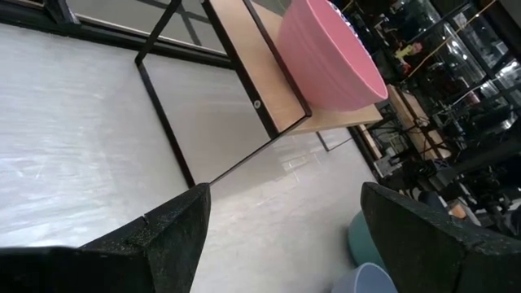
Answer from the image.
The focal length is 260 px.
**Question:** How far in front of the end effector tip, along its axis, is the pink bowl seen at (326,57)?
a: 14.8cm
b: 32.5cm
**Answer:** a

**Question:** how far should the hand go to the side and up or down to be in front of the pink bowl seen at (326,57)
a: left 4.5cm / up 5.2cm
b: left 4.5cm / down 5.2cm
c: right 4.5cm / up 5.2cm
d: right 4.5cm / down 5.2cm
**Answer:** c

